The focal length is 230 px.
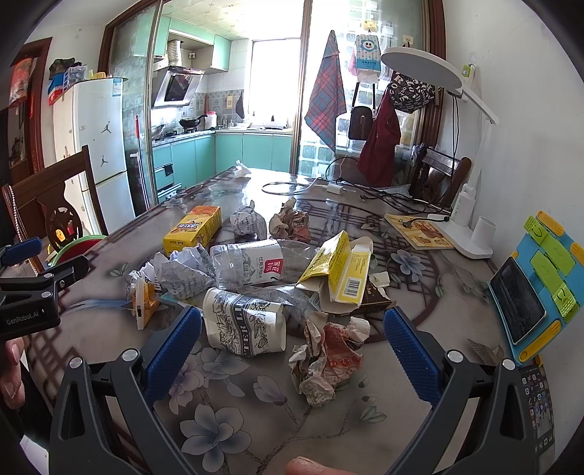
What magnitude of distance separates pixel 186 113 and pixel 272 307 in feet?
11.372

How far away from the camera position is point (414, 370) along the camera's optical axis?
0.234 feet

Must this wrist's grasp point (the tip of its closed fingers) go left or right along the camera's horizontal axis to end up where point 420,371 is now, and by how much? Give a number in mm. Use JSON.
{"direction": "right", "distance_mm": 48}

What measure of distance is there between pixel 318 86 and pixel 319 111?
14.5 cm

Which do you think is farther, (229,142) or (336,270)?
(229,142)

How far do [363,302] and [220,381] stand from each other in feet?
0.602

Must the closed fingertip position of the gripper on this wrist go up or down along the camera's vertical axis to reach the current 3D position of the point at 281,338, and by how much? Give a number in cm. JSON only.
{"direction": "down", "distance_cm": 6.1}

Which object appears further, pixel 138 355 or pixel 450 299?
pixel 450 299

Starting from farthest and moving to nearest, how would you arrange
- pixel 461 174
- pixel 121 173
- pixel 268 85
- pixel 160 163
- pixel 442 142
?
pixel 268 85 > pixel 160 163 > pixel 121 173 > pixel 442 142 > pixel 461 174

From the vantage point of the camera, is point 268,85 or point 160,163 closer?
point 160,163

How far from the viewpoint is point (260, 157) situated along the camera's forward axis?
107.52 inches

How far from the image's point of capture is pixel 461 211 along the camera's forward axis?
48.8 centimetres

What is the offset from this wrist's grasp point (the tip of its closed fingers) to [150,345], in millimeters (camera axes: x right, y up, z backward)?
(-58, -3, 59)

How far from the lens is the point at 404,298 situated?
0.984ft

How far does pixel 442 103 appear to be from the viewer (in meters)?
0.774

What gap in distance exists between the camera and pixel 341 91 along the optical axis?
0.954 metres

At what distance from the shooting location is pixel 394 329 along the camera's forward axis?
95 mm

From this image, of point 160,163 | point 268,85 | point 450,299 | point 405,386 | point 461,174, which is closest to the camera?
point 405,386

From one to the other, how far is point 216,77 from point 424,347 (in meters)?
3.953

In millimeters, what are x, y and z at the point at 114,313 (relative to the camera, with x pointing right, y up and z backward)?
(-243, -91, -223)

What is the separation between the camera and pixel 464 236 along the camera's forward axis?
459 mm

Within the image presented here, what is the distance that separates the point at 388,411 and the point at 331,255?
0.607ft

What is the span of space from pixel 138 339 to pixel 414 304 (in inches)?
14.73

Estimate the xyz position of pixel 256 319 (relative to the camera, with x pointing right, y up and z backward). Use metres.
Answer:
(-0.034, -0.068, -0.201)

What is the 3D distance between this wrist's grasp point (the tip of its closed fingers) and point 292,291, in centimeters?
11.3

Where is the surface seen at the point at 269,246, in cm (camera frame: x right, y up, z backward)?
(-3.0, 0.0, -28.8)

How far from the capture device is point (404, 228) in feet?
1.593
